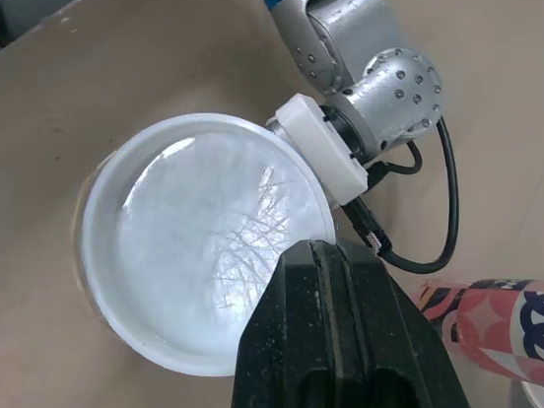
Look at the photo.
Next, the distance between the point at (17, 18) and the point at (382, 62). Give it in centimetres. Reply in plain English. The distance of the point at (17, 18) from the point at (382, 62) is about 25.9 centimetres.
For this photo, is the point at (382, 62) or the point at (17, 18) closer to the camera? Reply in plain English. When the point at (382, 62) and the point at (17, 18) are compared by distance to the camera, the closer is the point at (382, 62).
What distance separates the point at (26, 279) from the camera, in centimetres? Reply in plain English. The point at (26, 279) appears at a camera distance of 21.7 centimetres.
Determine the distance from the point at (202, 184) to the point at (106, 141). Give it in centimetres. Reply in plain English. The distance separating the point at (202, 184) and the point at (106, 141) is roughly 16.0 centimetres.
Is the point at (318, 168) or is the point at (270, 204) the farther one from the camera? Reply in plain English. Checking the point at (318, 168) against the point at (270, 204), the farther from the camera turns out to be the point at (318, 168).
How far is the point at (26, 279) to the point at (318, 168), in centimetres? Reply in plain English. The point at (318, 168) lies at a distance from the point at (26, 279) of about 17.5 centimetres.
